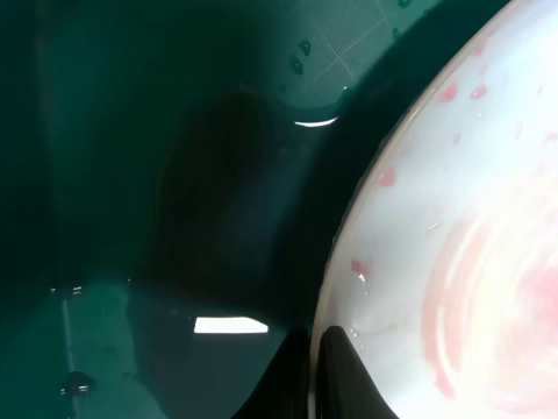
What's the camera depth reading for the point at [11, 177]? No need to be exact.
The point at [11, 177] sits 8 cm from the camera.
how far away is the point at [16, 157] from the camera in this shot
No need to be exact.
Relative to the camera, the point at [16, 157] sits at a depth of 8 cm.
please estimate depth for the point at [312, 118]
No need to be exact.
Looking through the camera, the point at [312, 118] is about 8 cm away.
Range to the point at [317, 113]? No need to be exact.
The distance between the lens and the point at [317, 113] is 8 cm.
